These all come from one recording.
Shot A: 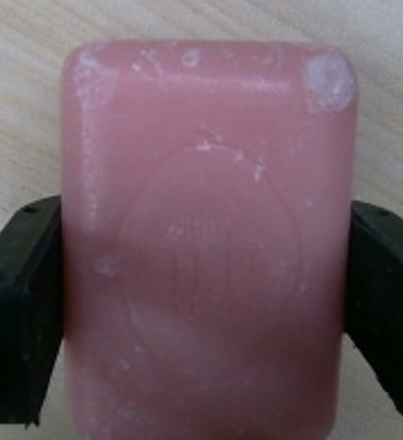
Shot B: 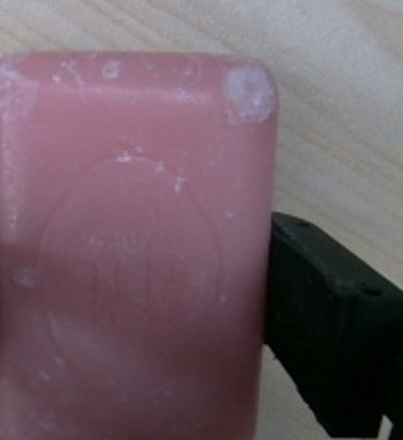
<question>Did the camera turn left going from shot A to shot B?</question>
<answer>no</answer>
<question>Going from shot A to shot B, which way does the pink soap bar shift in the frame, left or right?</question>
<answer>left</answer>
